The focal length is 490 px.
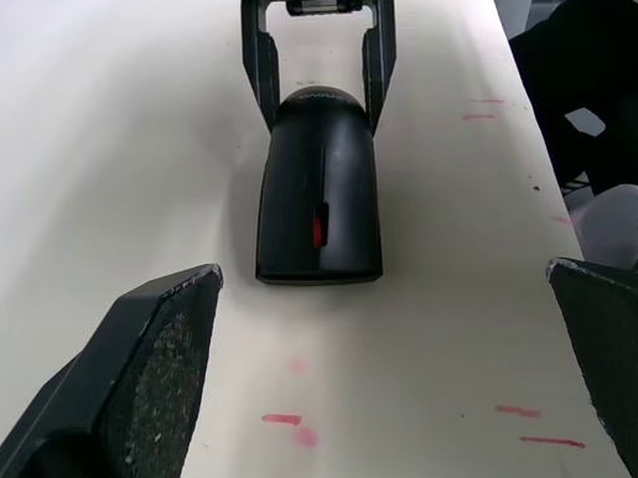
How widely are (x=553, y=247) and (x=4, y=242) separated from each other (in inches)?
11.26

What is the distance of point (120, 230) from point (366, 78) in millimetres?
153

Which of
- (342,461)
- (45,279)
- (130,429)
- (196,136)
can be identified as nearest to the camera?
(130,429)

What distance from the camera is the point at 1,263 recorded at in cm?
25.4

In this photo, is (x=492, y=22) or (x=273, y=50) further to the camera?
(x=492, y=22)

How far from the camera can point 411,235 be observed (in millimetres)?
244

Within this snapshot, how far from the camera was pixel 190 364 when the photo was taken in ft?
0.278

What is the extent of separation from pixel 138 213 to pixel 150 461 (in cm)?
22.2

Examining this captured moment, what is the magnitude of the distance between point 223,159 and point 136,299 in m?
0.231

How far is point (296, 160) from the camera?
23.2cm

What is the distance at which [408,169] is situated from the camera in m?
0.280

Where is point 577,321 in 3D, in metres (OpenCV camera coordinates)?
(0.049, 0.016, 0.090)

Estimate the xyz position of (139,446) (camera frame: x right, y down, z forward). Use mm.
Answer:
(-24, 27, 65)

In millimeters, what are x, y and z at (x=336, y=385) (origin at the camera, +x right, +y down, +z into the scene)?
(7, 58, 193)

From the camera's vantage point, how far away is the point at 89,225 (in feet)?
0.876

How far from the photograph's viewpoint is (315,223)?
8.51 inches

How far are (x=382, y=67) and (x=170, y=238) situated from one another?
0.458ft

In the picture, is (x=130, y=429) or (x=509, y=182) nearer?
(x=130, y=429)

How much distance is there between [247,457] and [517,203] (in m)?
0.181

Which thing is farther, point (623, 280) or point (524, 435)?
point (524, 435)

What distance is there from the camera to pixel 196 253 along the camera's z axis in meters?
0.247

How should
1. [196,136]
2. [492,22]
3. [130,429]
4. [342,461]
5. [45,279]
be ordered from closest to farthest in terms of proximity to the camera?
[130,429] → [342,461] → [45,279] → [196,136] → [492,22]

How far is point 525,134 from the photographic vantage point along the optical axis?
294 mm
